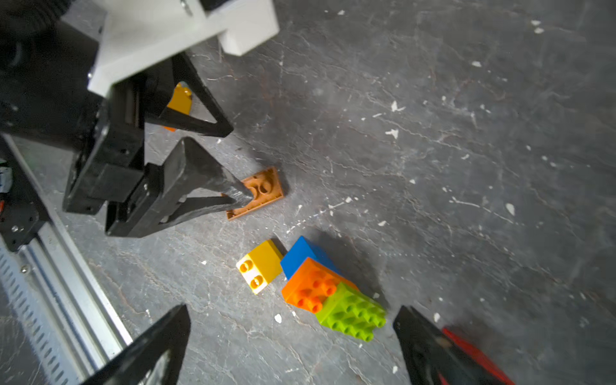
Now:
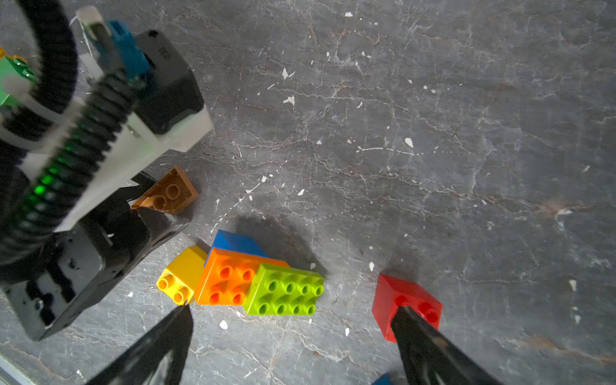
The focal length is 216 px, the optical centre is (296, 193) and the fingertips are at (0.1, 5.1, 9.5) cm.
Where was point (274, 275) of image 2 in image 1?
[351, 298]
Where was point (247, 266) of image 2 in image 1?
[330, 281]
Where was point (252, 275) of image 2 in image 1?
[333, 291]
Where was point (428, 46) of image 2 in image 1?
[559, 116]
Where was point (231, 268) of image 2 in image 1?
[321, 280]
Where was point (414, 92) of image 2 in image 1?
[530, 160]
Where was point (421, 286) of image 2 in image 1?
[485, 356]
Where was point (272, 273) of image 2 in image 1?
[351, 295]
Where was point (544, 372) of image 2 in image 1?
out of view
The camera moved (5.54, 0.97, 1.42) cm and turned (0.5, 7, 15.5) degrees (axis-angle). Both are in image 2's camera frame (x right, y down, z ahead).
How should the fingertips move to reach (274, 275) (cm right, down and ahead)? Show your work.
In image 1: (351, 298)
Lens distortion: small
Without the rotation = (351, 298) rotated by (-0.5, -7, -15.5) degrees = (349, 283)
Shift in x = 349 - 274 = 75 px
Pixels from centre = 349 - 296 = 53 px
Depth = (focal length × move right - pixels from centre × move ahead) / shift = (216 × 5.54 - 53 × 1.42) / 75 = (1196.64 - 75.26) / 75 = 1121.38 / 75 = 15.0 cm
Right of the camera ≈ -1.5 cm
Down from the camera ≈ 5.3 cm
Offset = (right, down, depth) - fingertips = (-1.5, 5.3, 15.0) - (0.1, 5.1, 9.5) = (-1.6, 0.2, 5.5) cm
Between the fingers? no
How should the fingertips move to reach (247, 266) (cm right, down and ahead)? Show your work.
In image 1: (330, 281)
Lens distortion: small
Without the rotation = (330, 281) rotated by (-0.5, -7, -15.5) degrees = (326, 273)
Shift in x = 326 - 247 = 79 px
Pixels from centre = 326 - 296 = 30 px
Depth = (focal length × move right - pixels from centre × move ahead) / shift = (216 × 5.54 - 30 × 1.42) / 79 = (1196.64 - 42.6) / 79 = 1154.04 / 79 = 14.6 cm
Right of the camera ≈ -3.4 cm
Down from the camera ≈ 4.6 cm
Offset = (right, down, depth) - fingertips = (-3.4, 4.6, 14.6) - (0.1, 5.1, 9.5) = (-3.5, -0.5, 5.1) cm
Between the fingers? no
